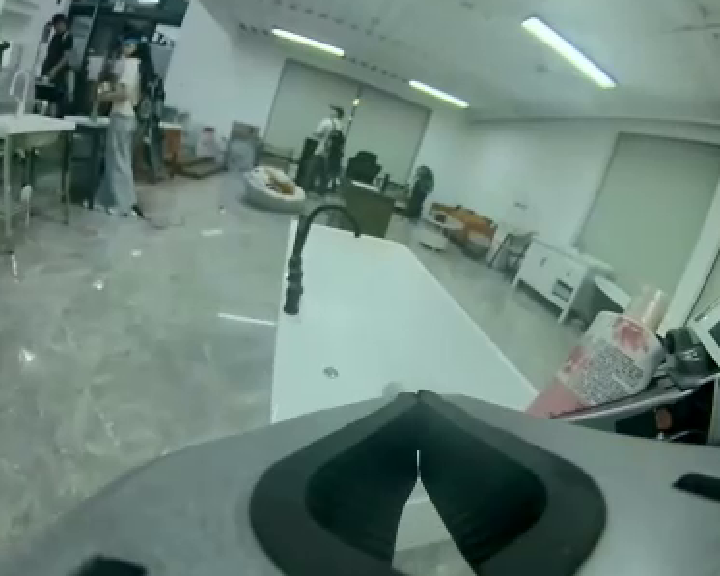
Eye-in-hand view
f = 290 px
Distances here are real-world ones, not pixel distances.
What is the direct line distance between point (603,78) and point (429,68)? I get 3.17 m.
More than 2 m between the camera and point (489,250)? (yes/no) Yes
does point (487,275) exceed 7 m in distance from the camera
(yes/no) No
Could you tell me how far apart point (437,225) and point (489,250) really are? Around 1.06 m, point to point.
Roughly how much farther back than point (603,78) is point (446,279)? Roughly 1.62 m farther from the camera.
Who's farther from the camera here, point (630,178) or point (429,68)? I'd go with point (429,68).
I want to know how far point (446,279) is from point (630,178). The distance is about 2.79 m.
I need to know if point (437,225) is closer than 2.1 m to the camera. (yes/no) No
